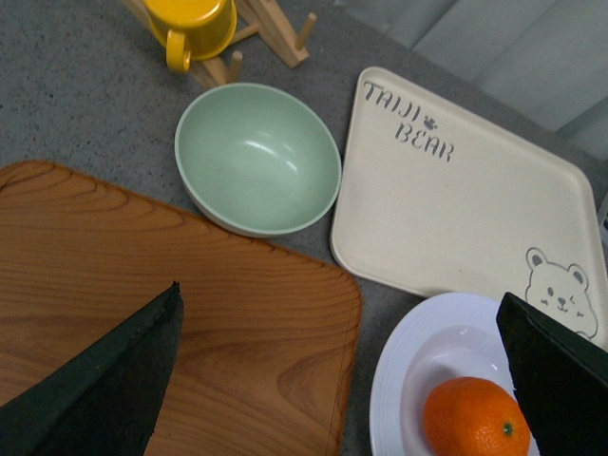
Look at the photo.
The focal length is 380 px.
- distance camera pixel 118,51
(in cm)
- roughly 35.4 cm
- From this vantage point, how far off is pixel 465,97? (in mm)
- roughly 536 mm
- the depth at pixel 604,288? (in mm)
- roughly 482 mm
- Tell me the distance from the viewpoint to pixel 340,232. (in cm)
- roughly 36.4 cm
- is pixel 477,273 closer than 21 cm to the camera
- no
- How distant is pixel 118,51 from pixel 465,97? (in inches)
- roughly 17.5 in
